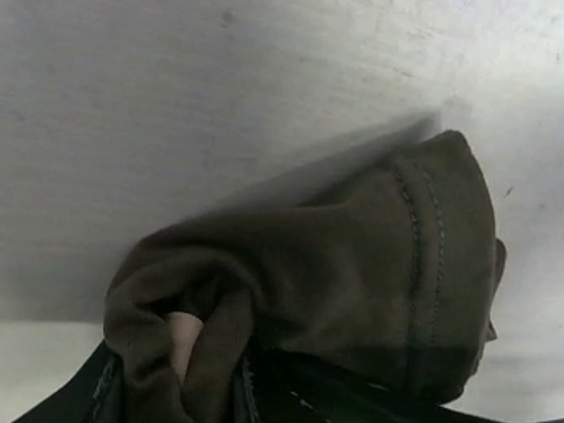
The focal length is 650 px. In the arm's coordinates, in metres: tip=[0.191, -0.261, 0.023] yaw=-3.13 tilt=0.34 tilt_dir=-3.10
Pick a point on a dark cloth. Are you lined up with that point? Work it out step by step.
Dark cloth: at (372, 277)
Going straight down, the gripper lands at: (189, 342)
Gap right in the image: about 0.039 m
Gap up in the image: about 0.019 m
Image right, in the arm's axes = (cos(yaw), sin(yaw)) = (cos(-3.13), sin(-3.13)) = (-1.000, -0.012)
Image up, in the arm's axes = (-sin(yaw), cos(yaw)) = (0.012, -1.000)
Move = gap right * image right + gap up * image up = 0.039 * (-1.000, -0.012) + 0.019 * (0.012, -1.000) = (-0.039, -0.019) m
New position = tip + move = (0.191, -0.261) + (-0.039, -0.019) = (0.152, -0.280) m
Distance to move = sqrt((-0.039)^2 + (-0.019)^2) = 0.043 m
Lined up (within 0.02 m)? 0.043 >= 0.02, so no
